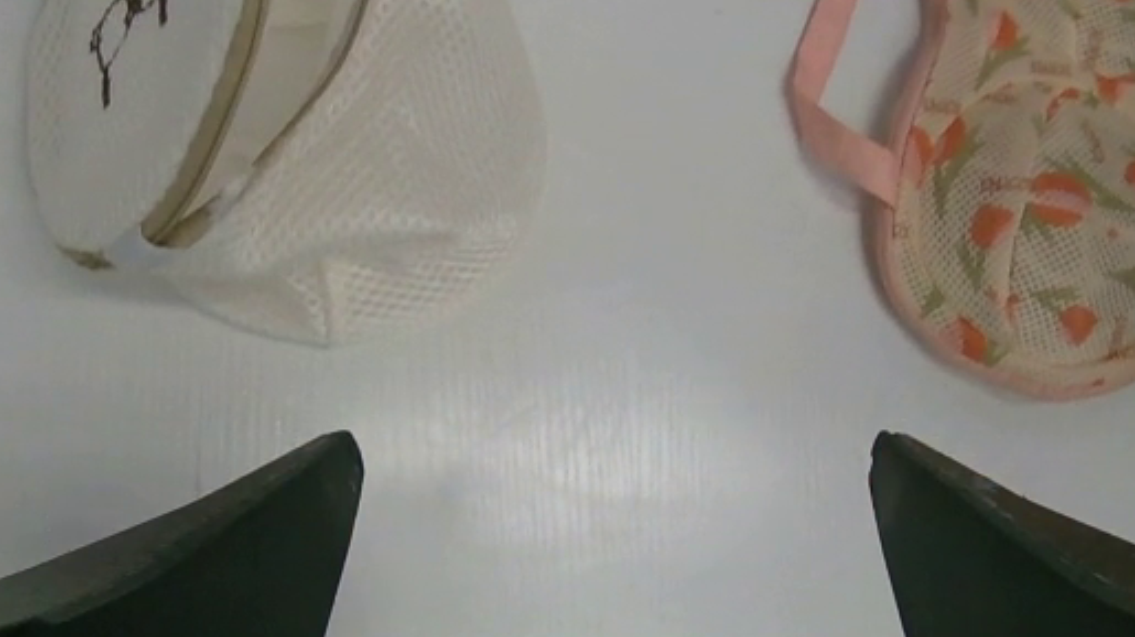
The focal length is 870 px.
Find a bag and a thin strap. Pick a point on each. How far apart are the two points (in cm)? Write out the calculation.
Bag: pixel (287, 122), depth ≈ 25.6 cm
Thin strap: pixel (829, 139), depth ≈ 40.1 cm
Difference across the image ≈ 19.8 cm
Depth difference = 40.1 - 25.6 = 14.5 cm
Distance = sqrt(difference across the image^2 + depth difference^2) = sqrt(19.8^2 + 14.5^2) = 24.5 cm
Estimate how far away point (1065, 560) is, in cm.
8.8
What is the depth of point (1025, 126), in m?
0.405
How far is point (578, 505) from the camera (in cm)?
35.5
